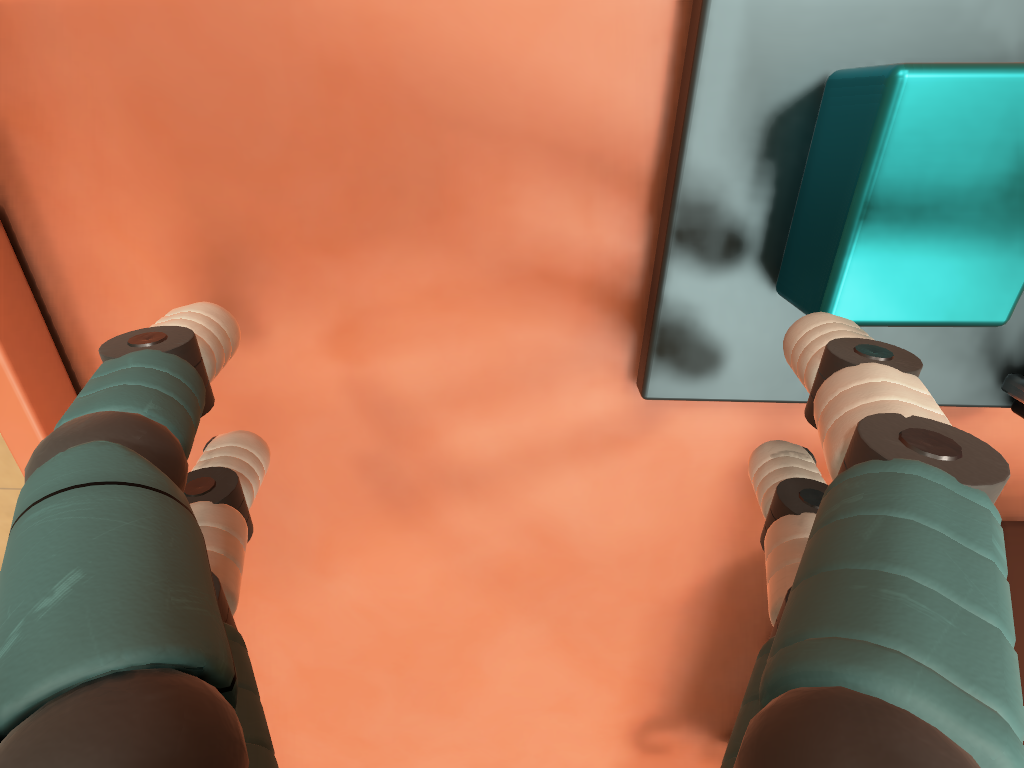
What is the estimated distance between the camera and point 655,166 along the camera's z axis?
0.157m

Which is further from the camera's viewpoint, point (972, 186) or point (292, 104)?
point (292, 104)

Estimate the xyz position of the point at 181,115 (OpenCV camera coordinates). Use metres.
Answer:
(-0.097, -0.079, 0.153)

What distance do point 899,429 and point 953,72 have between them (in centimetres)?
8.7

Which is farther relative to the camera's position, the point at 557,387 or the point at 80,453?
the point at 557,387

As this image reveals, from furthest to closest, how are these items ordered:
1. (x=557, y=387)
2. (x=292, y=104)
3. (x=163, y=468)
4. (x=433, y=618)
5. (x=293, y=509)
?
(x=433, y=618) → (x=293, y=509) → (x=557, y=387) → (x=292, y=104) → (x=163, y=468)

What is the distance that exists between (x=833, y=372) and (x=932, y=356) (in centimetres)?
10.6

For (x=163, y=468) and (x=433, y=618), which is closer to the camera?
(x=163, y=468)

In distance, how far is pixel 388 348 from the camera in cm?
18.7

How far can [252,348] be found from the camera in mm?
188

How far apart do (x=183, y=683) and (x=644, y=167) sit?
160 millimetres

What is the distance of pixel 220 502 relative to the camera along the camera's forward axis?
0.116 m

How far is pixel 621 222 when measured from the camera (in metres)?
0.165

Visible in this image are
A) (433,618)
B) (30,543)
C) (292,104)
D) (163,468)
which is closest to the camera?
(30,543)

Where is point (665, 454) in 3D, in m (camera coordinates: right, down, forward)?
(0.061, 0.028, 0.208)

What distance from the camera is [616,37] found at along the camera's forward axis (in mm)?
142

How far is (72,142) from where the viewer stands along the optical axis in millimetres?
156

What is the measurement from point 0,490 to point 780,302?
70.11 inches

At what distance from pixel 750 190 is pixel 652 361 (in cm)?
5.8

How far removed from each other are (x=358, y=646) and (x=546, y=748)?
13.6 cm

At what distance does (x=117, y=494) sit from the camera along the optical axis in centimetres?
6.1

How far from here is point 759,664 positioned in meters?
0.088

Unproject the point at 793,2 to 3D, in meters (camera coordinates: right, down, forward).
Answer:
(0.069, -0.094, 0.128)
